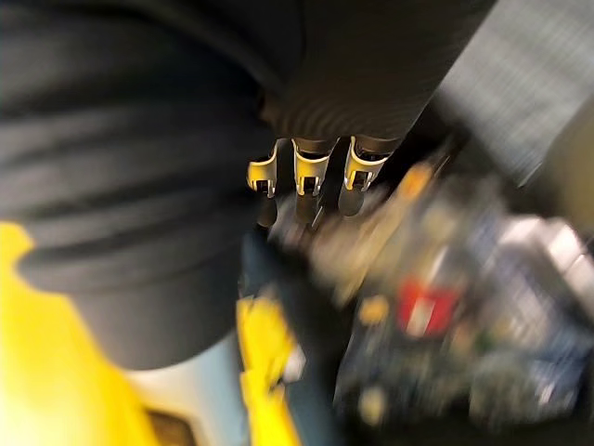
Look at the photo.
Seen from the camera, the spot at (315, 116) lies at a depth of 69 millimeters.
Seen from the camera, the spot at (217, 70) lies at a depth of 45 millimeters.
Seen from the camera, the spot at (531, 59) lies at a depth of 424 millimeters.
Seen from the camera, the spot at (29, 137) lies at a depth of 39 millimeters.
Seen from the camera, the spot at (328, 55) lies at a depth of 52 millimeters.
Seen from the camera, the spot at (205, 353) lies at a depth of 64 millimeters.
